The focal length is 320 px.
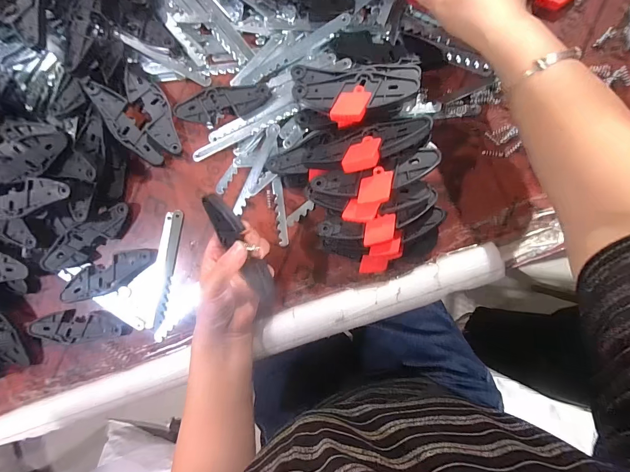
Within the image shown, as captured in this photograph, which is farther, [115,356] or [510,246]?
[115,356]

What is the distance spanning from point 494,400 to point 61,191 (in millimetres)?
645

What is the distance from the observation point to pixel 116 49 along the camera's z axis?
0.395m

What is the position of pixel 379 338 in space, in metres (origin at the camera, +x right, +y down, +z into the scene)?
(0.106, 0.167, 0.515)

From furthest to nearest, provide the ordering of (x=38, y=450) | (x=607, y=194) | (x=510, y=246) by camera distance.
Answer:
(x=38, y=450) → (x=510, y=246) → (x=607, y=194)

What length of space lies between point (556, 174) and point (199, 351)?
379 millimetres

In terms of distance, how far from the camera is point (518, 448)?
20.5 centimetres

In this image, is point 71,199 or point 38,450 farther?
point 38,450

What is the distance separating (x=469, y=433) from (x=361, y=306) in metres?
0.158

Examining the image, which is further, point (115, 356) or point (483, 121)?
point (115, 356)

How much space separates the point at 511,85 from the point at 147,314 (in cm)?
46.8

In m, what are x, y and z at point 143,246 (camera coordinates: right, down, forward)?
(-0.218, 0.013, 0.401)

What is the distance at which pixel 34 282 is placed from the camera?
415mm

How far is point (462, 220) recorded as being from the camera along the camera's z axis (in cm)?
36.5

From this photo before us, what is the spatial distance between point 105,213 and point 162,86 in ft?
0.584

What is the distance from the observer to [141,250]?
0.399m

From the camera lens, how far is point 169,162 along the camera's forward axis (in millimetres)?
406

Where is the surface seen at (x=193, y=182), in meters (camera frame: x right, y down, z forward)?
(-0.155, -0.068, 0.401)

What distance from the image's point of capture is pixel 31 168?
0.364 meters

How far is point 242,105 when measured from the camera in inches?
14.95

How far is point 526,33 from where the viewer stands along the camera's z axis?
273mm

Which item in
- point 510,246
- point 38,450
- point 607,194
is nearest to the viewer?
point 607,194

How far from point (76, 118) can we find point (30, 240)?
6.49 inches
